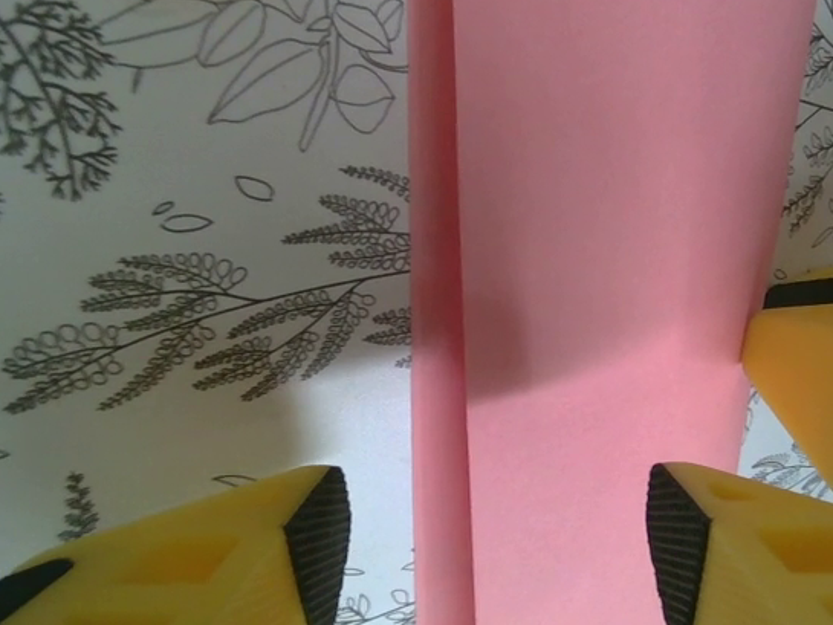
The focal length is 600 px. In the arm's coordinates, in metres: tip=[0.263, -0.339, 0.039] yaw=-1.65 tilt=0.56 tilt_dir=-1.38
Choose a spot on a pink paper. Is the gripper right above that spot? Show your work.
Pink paper: pixel (632, 34)
Spot straight below the gripper: (436, 424)
Error right in the image ~ 0.040 m
Error up in the image ~ 0.068 m
Image right, in the arm's axes = (cos(yaw), sin(yaw)) = (cos(-1.65), sin(-1.65)) = (-0.079, -0.997)
Image up, in the arm's axes = (-sin(yaw), cos(yaw)) = (0.997, -0.079)
Move = error right * image right + error up * image up = 0.040 * (-0.079, -0.997) + 0.068 * (0.997, -0.079) = (0.065, -0.045) m
New position = tip + move = (0.263, -0.339) + (0.065, -0.045) = (0.328, -0.384) m
Distance to move = sqrt(0.065**2 + (-0.045)**2) = 0.079 m
Lined up (within 0.02 m)? 0.079 >= 0.02, so no
